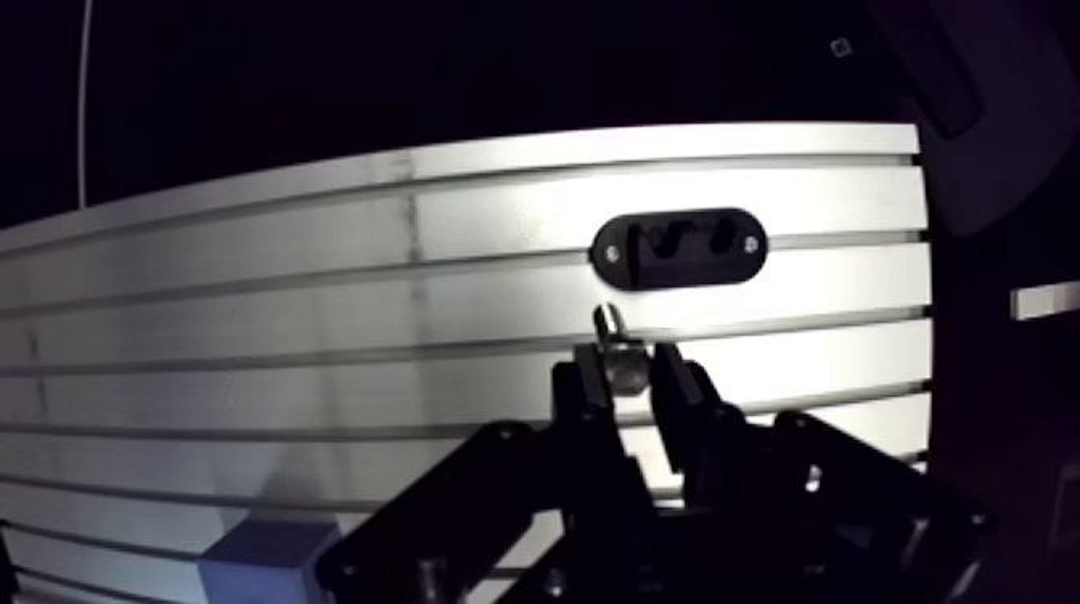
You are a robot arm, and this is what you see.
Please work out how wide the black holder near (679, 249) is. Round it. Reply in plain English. The black holder near (679, 249) is roughly 4 centimetres across.
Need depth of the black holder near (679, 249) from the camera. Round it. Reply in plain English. The distance between the lens and the black holder near (679, 249) is 33 centimetres.
